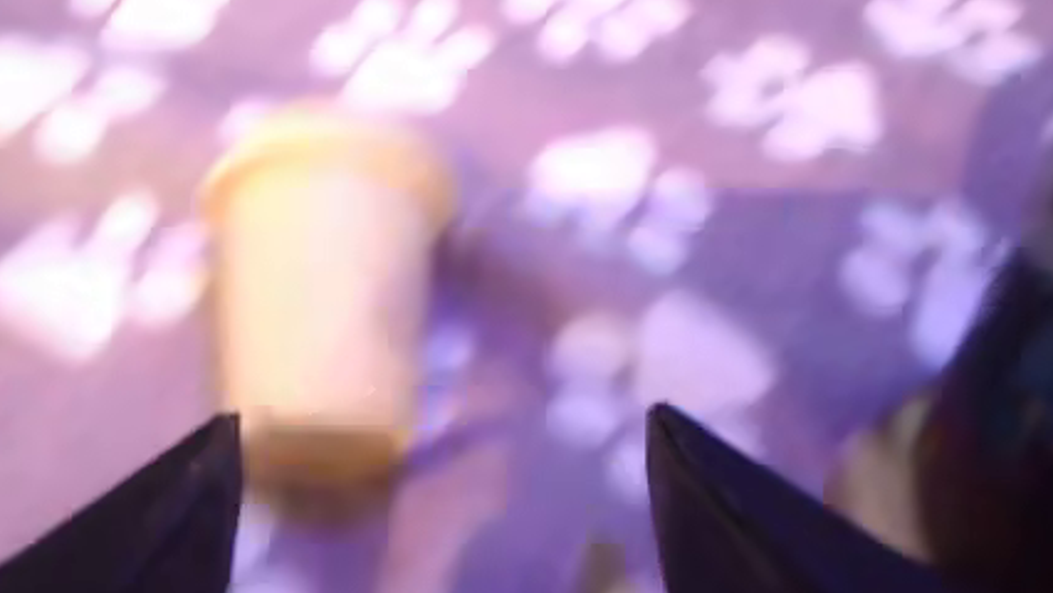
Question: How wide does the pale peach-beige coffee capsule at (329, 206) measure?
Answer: 3.1 cm

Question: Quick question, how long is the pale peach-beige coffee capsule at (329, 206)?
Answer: 5.3 cm

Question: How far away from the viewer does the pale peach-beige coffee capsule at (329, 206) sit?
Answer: 15.4 cm

